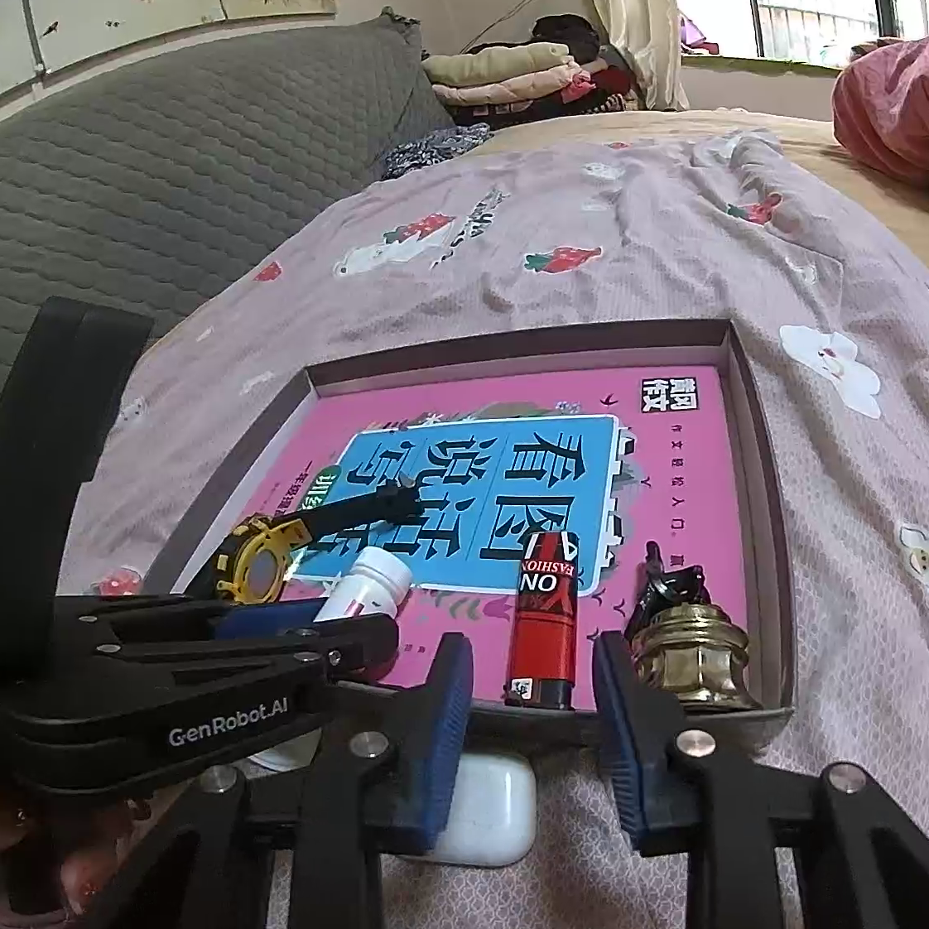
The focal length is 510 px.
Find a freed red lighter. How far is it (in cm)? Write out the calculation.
Pixel: (545, 624)
Endpoints: (513, 615), (576, 623)
Size in pixels = sqrt((576 - 513)^2 + (623 - 615)^2) = 64 px
Real size ≈ 2.3 cm
Depth = focal length * real size / size in pixels = 510 * 2.3 / 64 = 18.3 cm
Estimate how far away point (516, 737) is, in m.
0.16
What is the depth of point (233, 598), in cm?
19.4
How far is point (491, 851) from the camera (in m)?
0.14
